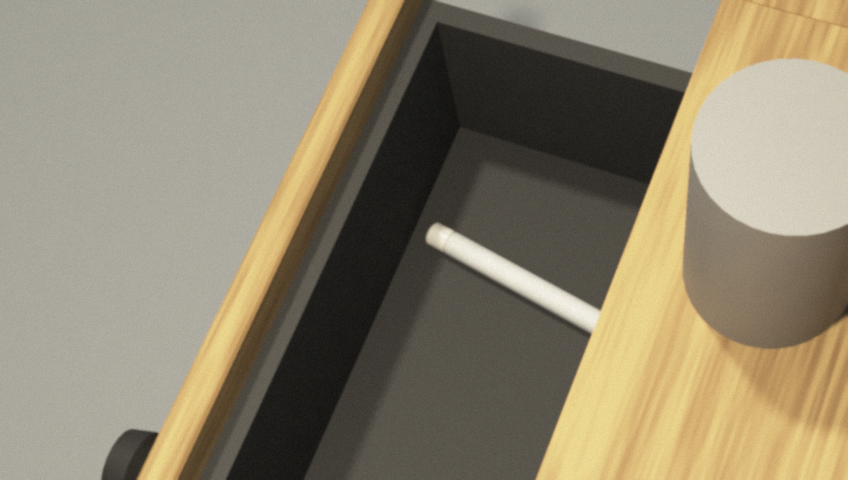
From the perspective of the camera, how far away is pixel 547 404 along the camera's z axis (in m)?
0.561

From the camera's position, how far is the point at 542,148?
1.970 ft

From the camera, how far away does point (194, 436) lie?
0.470m

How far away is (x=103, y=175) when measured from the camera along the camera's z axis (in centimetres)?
92.0

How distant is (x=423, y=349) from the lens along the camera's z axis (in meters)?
0.576

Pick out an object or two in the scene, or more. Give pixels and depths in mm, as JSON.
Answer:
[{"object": "pen", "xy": [513, 277], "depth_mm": 573}]

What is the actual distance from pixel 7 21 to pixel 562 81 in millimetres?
540

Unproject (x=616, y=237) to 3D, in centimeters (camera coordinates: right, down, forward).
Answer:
(7.4, -0.1, 58.4)

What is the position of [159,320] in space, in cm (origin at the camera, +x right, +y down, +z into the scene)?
(-15.2, 4.6, 87.6)

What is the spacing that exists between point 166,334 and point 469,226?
328 mm

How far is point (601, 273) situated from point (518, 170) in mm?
55

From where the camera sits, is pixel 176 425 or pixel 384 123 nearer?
pixel 176 425

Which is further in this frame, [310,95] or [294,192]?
[310,95]

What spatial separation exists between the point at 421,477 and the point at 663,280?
0.479 ft

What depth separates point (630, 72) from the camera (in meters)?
0.523

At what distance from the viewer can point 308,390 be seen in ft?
1.749

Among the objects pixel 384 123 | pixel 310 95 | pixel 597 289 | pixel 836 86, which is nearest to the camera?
pixel 836 86

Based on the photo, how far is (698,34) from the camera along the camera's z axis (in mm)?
908
